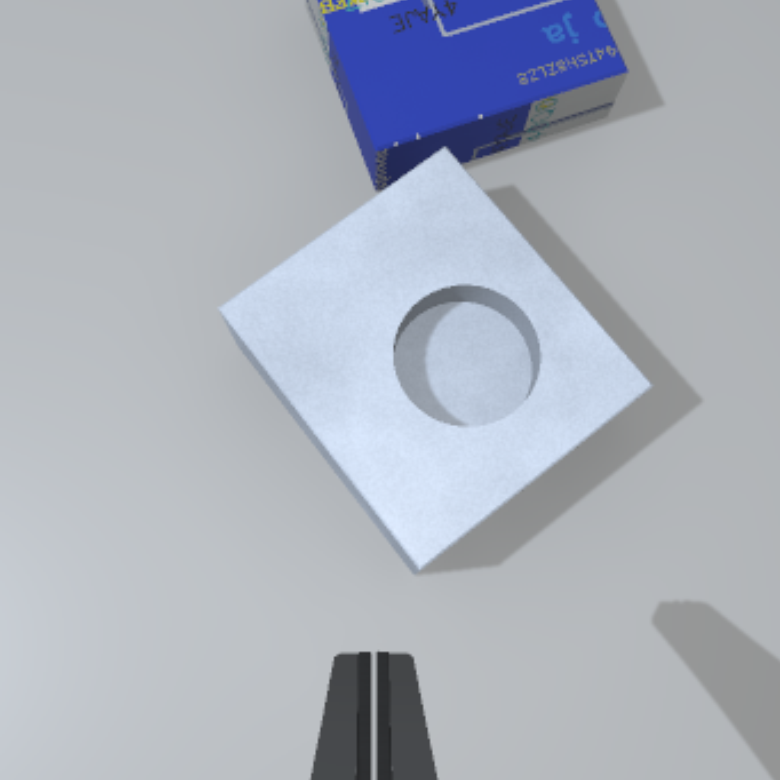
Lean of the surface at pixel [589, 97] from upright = 0 deg
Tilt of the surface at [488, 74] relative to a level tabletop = 0 deg
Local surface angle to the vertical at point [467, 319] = 90 deg
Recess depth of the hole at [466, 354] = 1.1 centimetres
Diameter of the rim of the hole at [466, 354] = 3.3 centimetres
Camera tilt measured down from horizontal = 76 deg
